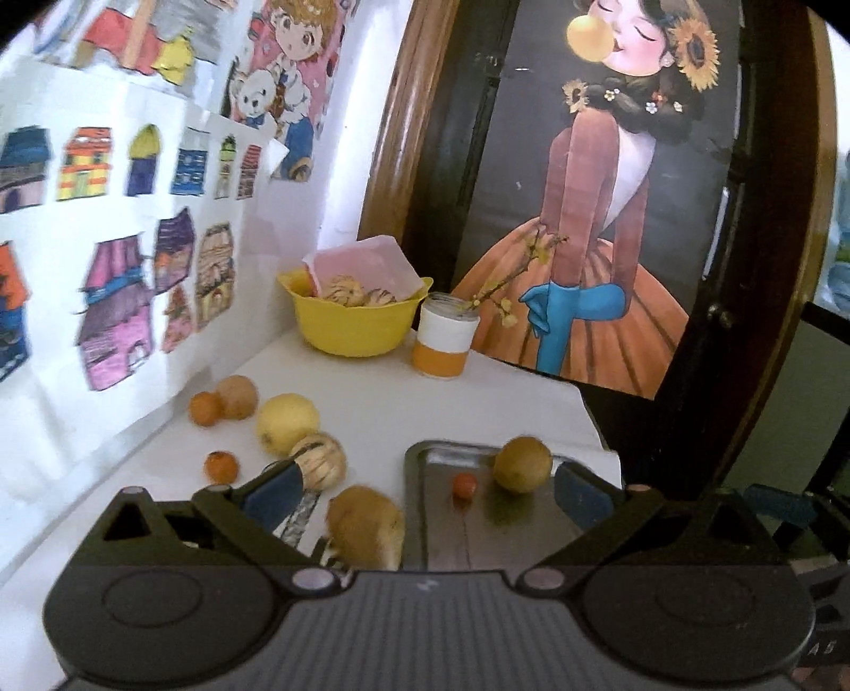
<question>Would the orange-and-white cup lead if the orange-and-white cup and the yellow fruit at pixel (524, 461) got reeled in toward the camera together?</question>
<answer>no</answer>
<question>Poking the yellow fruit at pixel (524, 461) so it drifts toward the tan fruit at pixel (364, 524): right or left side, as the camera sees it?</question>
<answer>right</answer>
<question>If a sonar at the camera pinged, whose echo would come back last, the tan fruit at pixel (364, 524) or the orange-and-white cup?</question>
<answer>the orange-and-white cup</answer>
